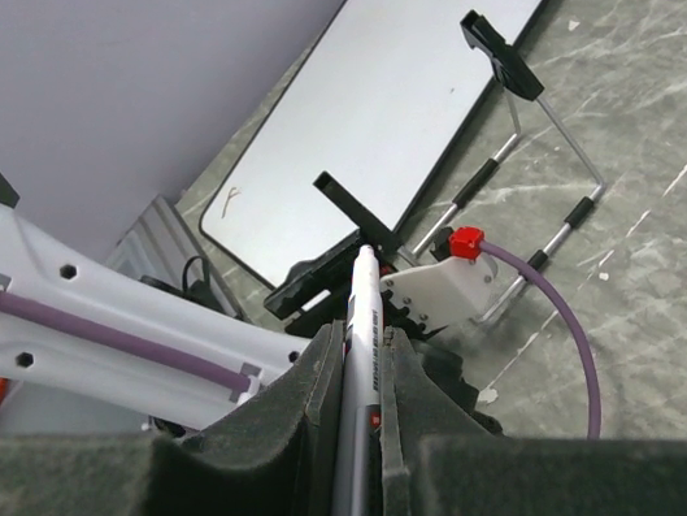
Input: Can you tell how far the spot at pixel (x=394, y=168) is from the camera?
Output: 57.1cm.
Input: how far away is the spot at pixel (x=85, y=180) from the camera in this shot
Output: Depth: 74.7cm.
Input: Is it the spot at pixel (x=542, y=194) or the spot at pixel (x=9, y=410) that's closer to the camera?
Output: Looks like the spot at pixel (x=542, y=194).
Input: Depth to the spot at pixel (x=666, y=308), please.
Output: 37.7cm from the camera.
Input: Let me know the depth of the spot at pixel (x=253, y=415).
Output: About 8.7cm.
